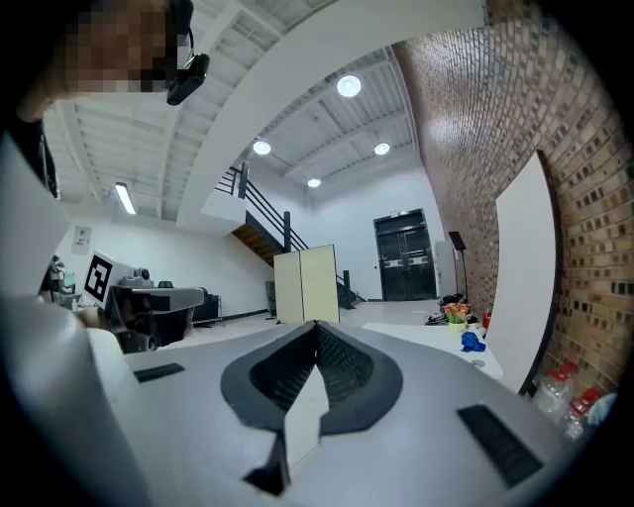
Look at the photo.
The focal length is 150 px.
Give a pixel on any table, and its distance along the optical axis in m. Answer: (426,331), 0.78 m
